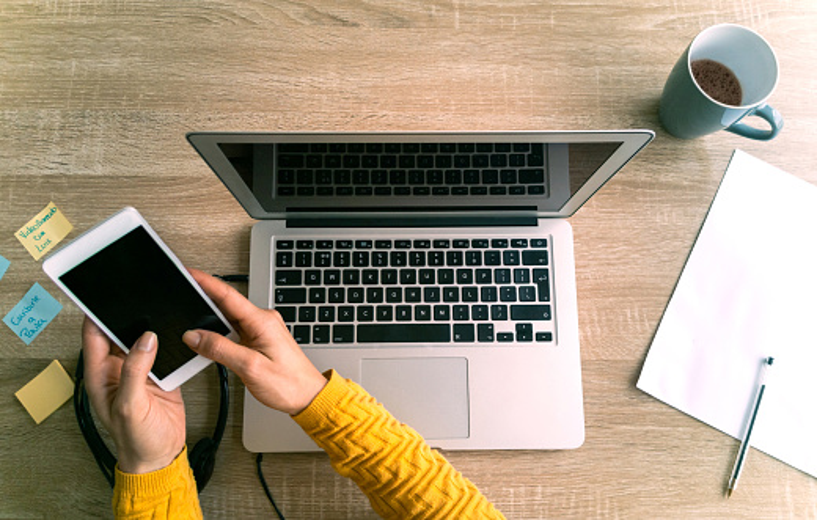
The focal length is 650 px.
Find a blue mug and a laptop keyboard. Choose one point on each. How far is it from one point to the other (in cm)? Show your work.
Blue mug: at (703, 95), depth ≈ 60.7 cm
Laptop keyboard: at (412, 291), depth ≈ 63.0 cm
Offset across the image ≈ 33.0 cm
Depth offset = 63.0 - 60.7 = 2.3 cm
Total distance = sqrt(offset across the image^2 + depth offset^2) = sqrt(33.0^2 + 2.3^2) = 33.1 cm
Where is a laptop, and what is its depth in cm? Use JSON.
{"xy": [426, 272], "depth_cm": 63.4}
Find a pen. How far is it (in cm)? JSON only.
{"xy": [748, 429], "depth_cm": 61.4}
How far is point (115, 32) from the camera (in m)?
0.69
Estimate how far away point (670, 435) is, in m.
0.62
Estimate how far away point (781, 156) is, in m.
0.67
